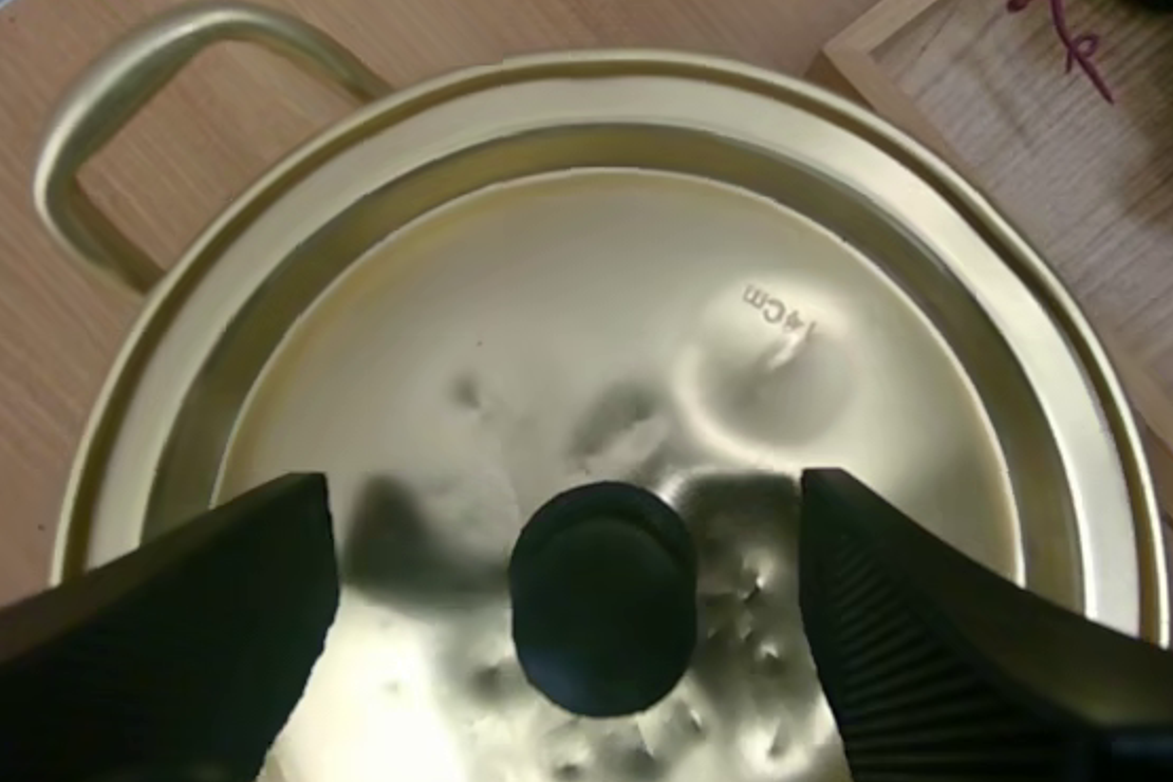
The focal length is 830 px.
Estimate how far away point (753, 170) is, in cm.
13.7
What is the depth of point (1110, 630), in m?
0.07
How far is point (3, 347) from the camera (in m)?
0.20
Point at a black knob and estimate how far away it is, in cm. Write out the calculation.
Pixel: (601, 594)
Edge pixels: (510, 600), (696, 600)
Size in pixels = 696 − 510 = 186 px
Physical size ≈ 2.3 cm
Depth = focal length × physical size / size in pixels = 830 × 2.3 / 186 = 10.3 cm
